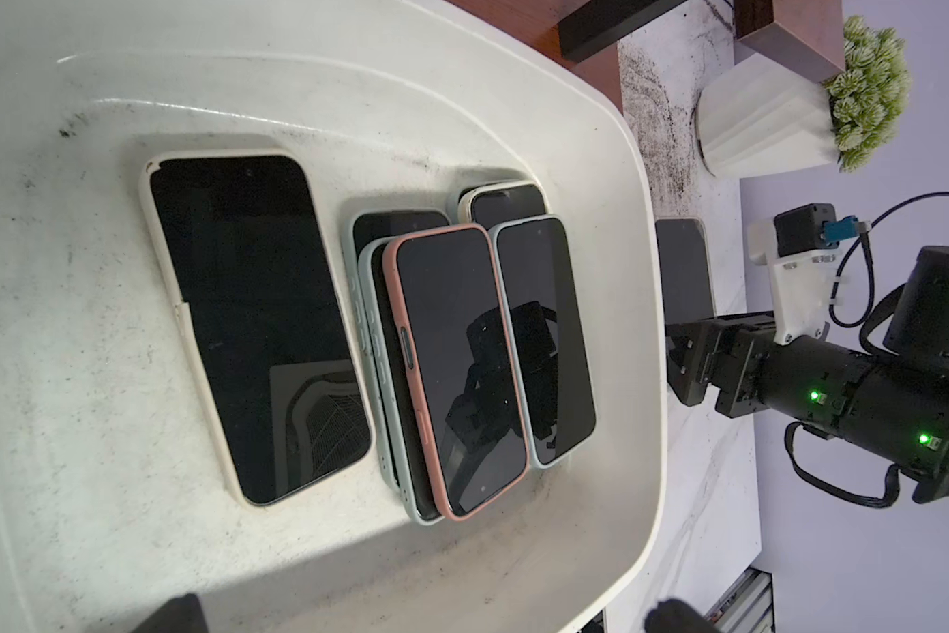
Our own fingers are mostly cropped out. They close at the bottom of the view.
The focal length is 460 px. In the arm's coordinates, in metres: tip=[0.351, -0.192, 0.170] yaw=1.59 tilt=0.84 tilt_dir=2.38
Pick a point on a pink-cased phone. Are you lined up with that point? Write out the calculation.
Pink-cased phone: pixel (439, 232)
Going straight down, the gripper lands at: (237, 508)
Error right in the image ≈ 0.096 m
Error up in the image ≈ 0.133 m
Image right, in the arm's axes = (cos(yaw), sin(yaw)) = (cos(1.59), sin(1.59)) = (-0.019, 1.000)
Image up, in the arm's axes = (-sin(yaw), cos(yaw)) = (-1.000, -0.019)
Move = error right * image right + error up * image up = 0.096 * (-0.019, 1.000) + 0.133 * (-1.000, -0.019) = (-0.135, 0.093) m
New position = tip + move = (0.351, -0.192) + (-0.135, 0.093) = (0.216, -0.099) m
Length of the move = sqrt((-0.135)^2 + 0.093^2) = 0.164 m
Lined up (within 0.02 m)? 0.164 >= 0.02, so no
